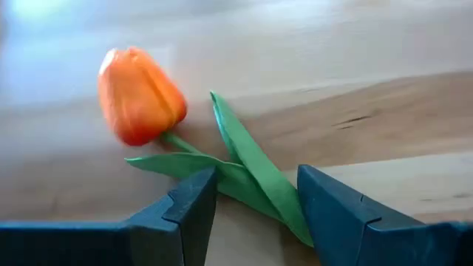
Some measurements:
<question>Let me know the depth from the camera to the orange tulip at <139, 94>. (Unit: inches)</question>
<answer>4.2 inches</answer>
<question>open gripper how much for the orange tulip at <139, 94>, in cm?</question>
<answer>4.1 centimeters</answer>
